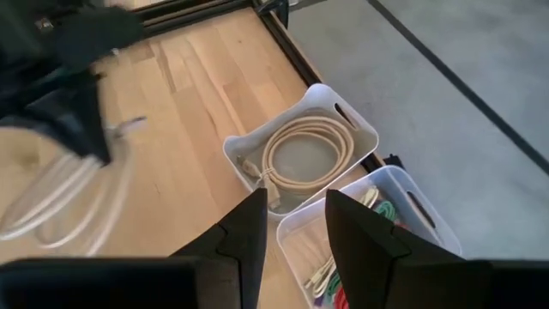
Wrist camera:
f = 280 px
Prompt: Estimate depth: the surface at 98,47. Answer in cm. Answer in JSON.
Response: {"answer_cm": 19.0}

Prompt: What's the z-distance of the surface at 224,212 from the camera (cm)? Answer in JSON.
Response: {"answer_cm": 42.7}

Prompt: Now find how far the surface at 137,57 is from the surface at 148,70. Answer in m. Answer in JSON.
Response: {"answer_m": 0.047}

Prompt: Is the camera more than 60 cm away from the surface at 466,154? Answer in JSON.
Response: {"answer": true}

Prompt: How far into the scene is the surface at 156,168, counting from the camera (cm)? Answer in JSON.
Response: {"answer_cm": 45.6}

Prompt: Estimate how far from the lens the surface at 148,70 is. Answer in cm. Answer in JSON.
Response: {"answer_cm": 54.9}

